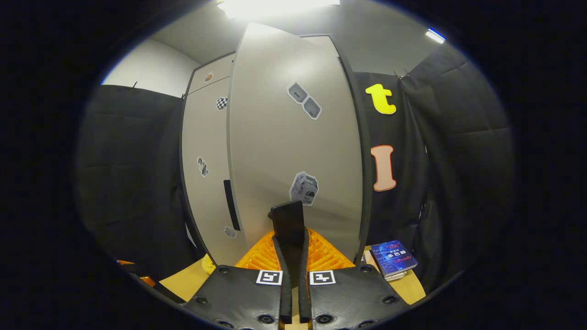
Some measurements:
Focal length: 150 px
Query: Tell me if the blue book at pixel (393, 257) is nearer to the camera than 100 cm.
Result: yep
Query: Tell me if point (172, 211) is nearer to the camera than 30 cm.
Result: nope
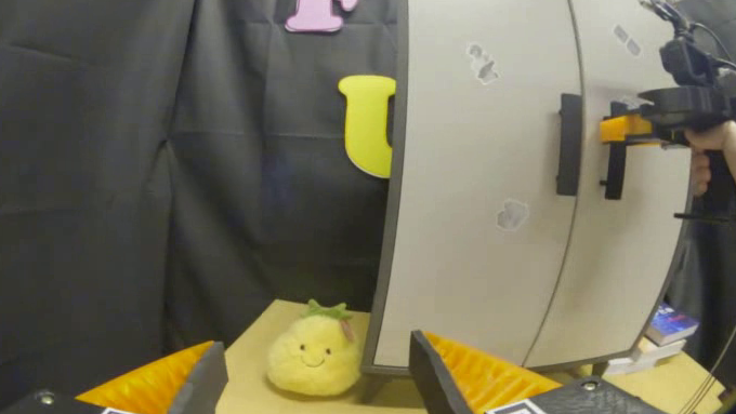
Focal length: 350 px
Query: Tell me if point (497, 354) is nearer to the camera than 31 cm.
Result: nope
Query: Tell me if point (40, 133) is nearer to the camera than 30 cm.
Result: nope
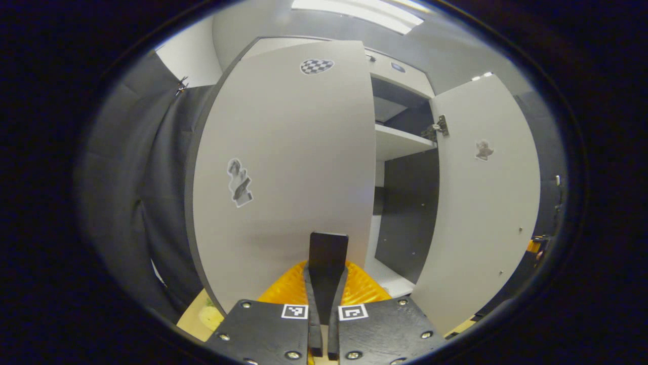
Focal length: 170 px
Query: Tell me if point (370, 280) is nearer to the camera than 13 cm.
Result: yep
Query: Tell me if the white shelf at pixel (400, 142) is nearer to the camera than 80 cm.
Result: yep
